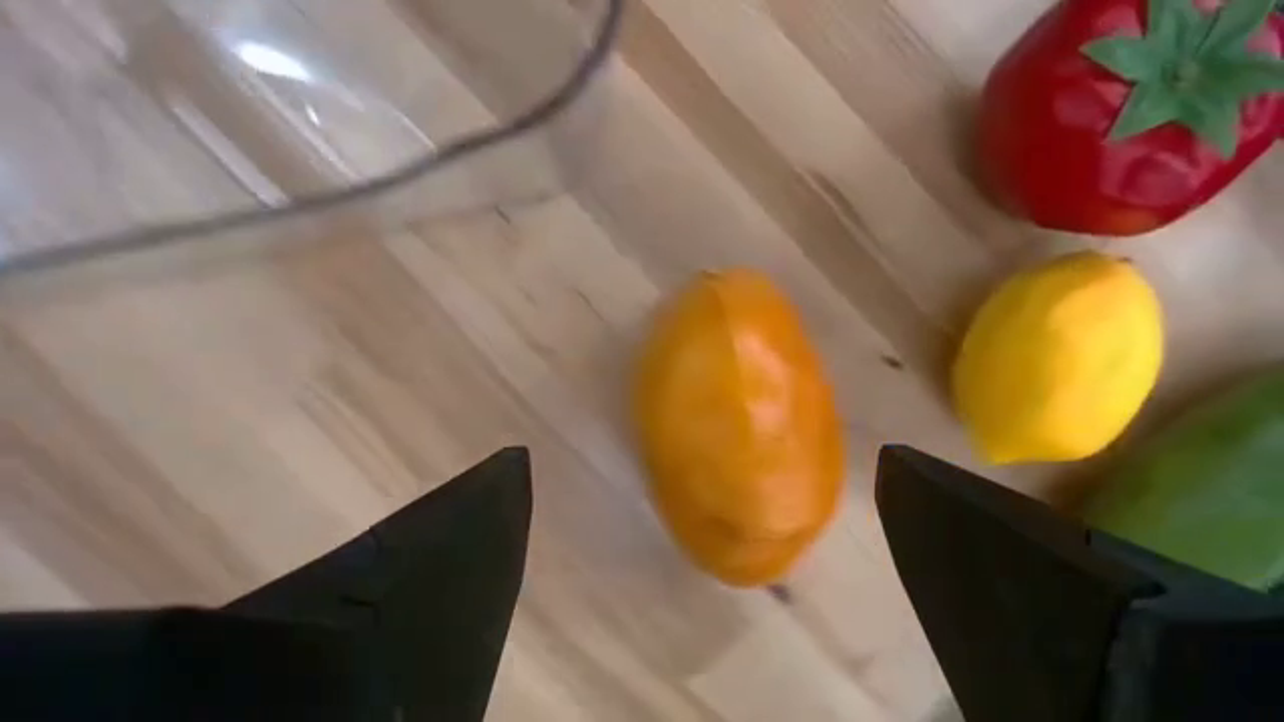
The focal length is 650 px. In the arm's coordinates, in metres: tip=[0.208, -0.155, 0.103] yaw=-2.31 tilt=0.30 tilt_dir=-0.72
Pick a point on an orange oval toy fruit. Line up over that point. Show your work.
Orange oval toy fruit: at (741, 424)
Going straight down, the gripper lands at: (695, 421)
Error right in the image ≈ 0.011 m
Error up in the image ≈ -0.001 m
Image right, in the arm's axes = (cos(yaw), sin(yaw)) = (cos(-2.31), sin(-2.31)) = (-0.674, -0.739)
Image up, in the arm's axes = (-sin(yaw), cos(yaw)) = (0.739, -0.674)
Move = error right * image right + error up * image up = 0.011 * (-0.674, -0.739) + (-0.001) * (0.739, -0.674) = (-0.008, -0.007) m
Goal = tip + move = (0.208, -0.155) + (-0.008, -0.007) = (0.200, -0.162) m
Distance to move = sqrt((-0.008)^2 + (-0.007)^2) = 0.011 m
Lined up before the move (within 0.02 m)? 0.011 < 0.02, so yes
